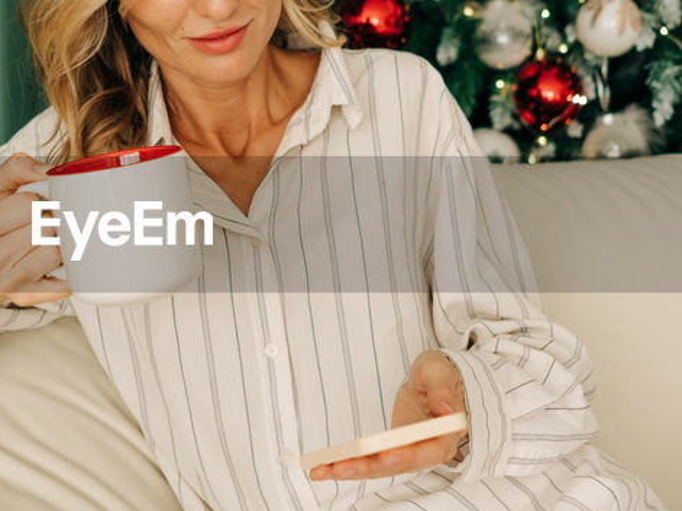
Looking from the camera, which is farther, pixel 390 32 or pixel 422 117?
pixel 390 32

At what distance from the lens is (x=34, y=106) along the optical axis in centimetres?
244

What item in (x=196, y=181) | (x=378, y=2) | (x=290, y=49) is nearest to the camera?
(x=196, y=181)

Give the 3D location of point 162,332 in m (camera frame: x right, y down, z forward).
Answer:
(-0.18, 0.08, 1.27)

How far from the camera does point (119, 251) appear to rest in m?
0.95

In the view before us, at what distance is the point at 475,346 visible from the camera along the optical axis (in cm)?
130

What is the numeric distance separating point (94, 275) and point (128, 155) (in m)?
0.10

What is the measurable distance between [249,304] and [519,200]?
0.53 meters

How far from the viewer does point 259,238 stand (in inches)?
49.8

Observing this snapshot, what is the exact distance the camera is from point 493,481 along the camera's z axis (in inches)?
49.8

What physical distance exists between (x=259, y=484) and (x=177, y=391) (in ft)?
0.42

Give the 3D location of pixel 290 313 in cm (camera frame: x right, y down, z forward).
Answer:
(-5, 6, 127)

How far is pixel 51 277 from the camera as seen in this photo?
3.92ft

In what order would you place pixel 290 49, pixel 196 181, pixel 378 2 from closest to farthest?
pixel 196 181 < pixel 290 49 < pixel 378 2

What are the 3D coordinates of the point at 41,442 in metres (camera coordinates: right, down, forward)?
(-0.30, 0.19, 1.26)

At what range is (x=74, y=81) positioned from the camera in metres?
1.37

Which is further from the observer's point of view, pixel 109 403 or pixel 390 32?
pixel 390 32

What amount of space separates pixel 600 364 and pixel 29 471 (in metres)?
0.74

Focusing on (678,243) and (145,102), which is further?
(678,243)

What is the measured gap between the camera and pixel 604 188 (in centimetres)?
174

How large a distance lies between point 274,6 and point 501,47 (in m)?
1.01

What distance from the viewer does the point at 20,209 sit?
1.09 metres

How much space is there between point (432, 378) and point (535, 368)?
134mm
